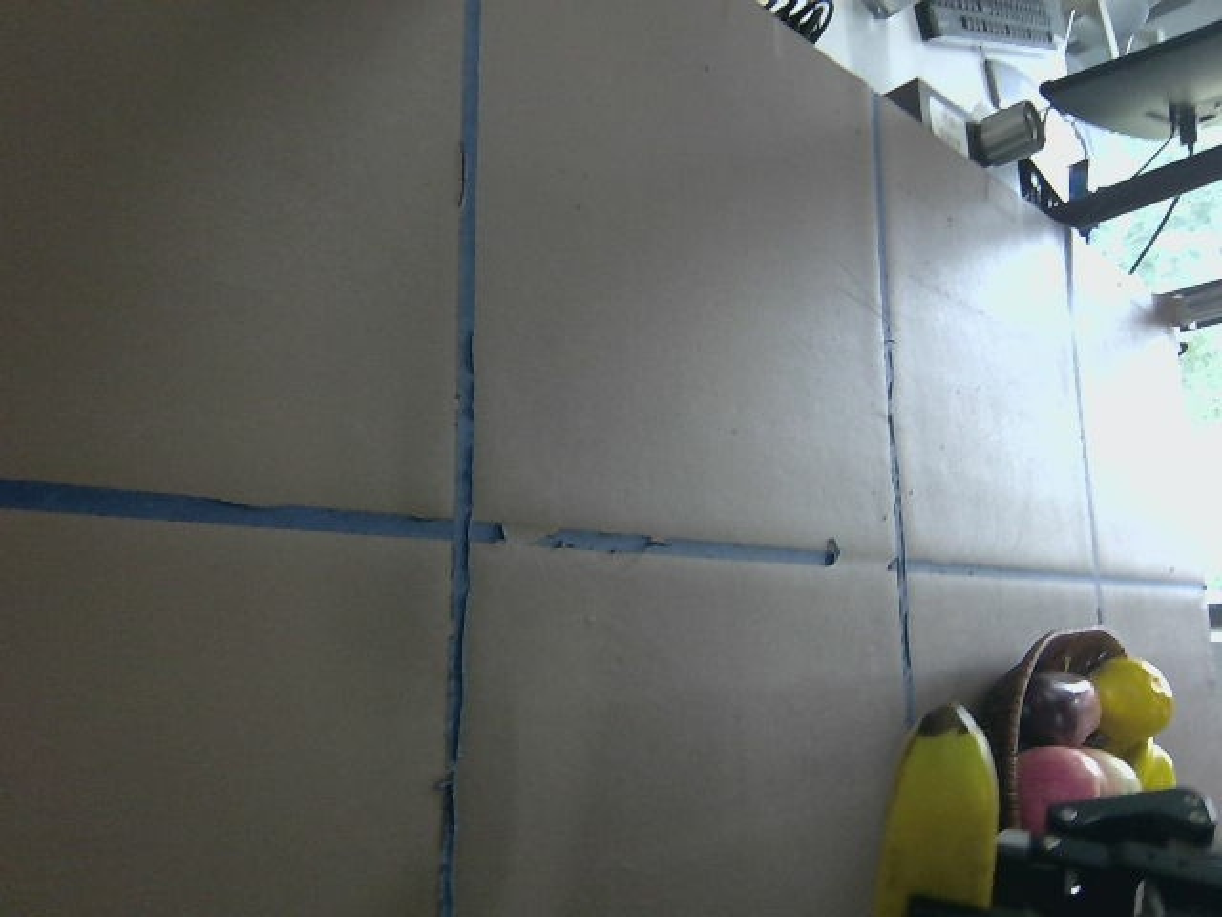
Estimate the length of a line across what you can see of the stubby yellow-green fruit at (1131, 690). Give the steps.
True size ≈ 7.3 cm
Edges: (1126, 657), (1141, 742)
Size in the image = √((1141 − 1126)² + (742 − 657)²) = 86 px
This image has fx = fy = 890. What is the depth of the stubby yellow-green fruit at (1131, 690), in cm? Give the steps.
Distance from the camera = focal length × true size ÷ size in the image = 890 × 7.3 ÷ 86 = 75.5 cm
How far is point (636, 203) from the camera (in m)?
0.529
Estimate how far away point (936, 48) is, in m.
1.085
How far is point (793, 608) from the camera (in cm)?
57.5
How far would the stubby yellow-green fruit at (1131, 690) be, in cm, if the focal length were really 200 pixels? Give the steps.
Distance from the camera = focal length × true size ÷ size in the image = 200 × 7.3 ÷ 86 = 17.0 cm
